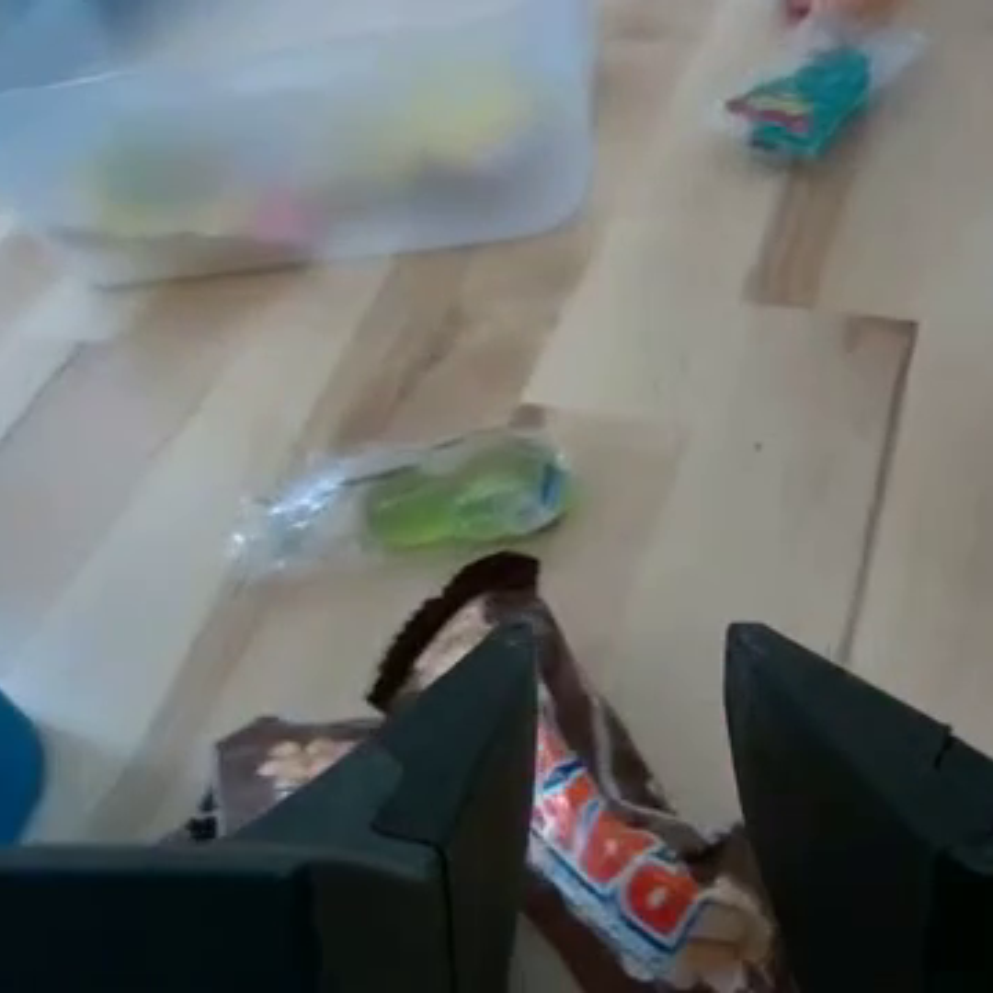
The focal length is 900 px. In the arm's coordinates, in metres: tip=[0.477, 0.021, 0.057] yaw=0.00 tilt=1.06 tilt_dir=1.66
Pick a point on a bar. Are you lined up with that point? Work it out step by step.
Bar: pixel (610, 845)
Where the gripper would land if it went straight down: (654, 782)
Error right in the image ≈ -0.006 m
Error up in the image ≈ -0.012 m
Image right, in the arm's axes = (cos(yaw), sin(yaw)) = (cos(0.00), sin(0.00)) = (1.000, 0.000)
Image up, in the arm's axes = (-sin(yaw), cos(yaw)) = (0.000, 1.000)
Move = error right × image right + error up × image up = -0.006 × (1.000, 0.000) + (-0.012) × (0.000, 1.000) = (-0.006, -0.012) m
Target = tip + move = (0.477, 0.021) + (-0.006, -0.012) = (0.471, 0.009) m
Length of the move = √((-0.006)² + (-0.012)²) = 0.013 m
Lined up (within 0.02 m)? 0.013 < 0.02, so yes
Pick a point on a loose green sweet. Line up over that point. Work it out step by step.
Loose green sweet: pixel (420, 503)
Where the gripper would land if it went straight down: (654, 782)
Error right in the image ≈ -0.048 m
Error up in the image ≈ 0.073 m
Image right, in the arm's axes = (cos(yaw), sin(yaw)) = (cos(0.00), sin(0.00)) = (1.000, 0.000)
Image up, in the arm's axes = (-sin(yaw), cos(yaw)) = (0.000, 1.000)
Move = error right × image right + error up × image up = -0.048 × (1.000, 0.000) + 0.073 × (0.000, 1.000) = (-0.048, 0.073) m
Target = tip + move = (0.477, 0.021) + (-0.048, 0.073) = (0.429, 0.094) m
Length of the move = √((-0.048)² + 0.073²) = 0.087 m
Lined up before the move (within 0.02 m)? 0.087 ≥ 0.02, so no
